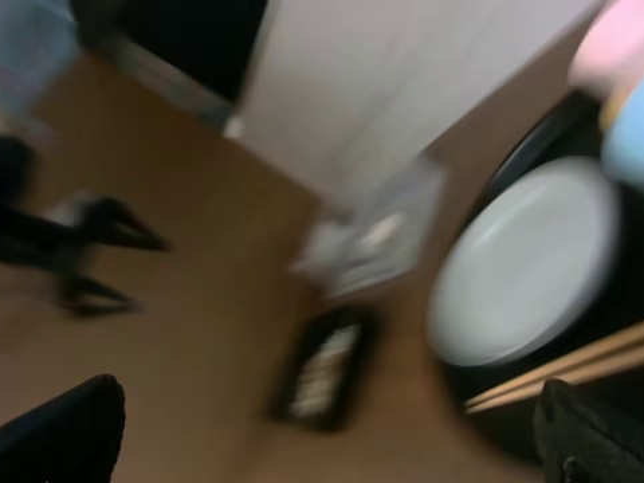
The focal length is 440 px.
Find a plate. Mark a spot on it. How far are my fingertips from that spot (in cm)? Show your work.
Where the fingertips would meet: at (326, 399), depth ≈ 9.5 cm
Plate: at (526, 262), depth ≈ 37.6 cm
Ahead = object depth - fingertip depth = 37.6 - 9.5 = 28.1 cm
Right of the fingertips ≈ 17.3 cm
Down from the fingertips ≈ -1.5 cm
Straight-line distance = sqrt(ahead^2 + right^2 + down^2) = sqrt(28.1^2 + 17.3^2 + (-1.5)^2) = 33.0 cm
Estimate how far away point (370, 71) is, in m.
0.759
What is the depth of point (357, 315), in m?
0.721
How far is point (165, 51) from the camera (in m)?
1.080
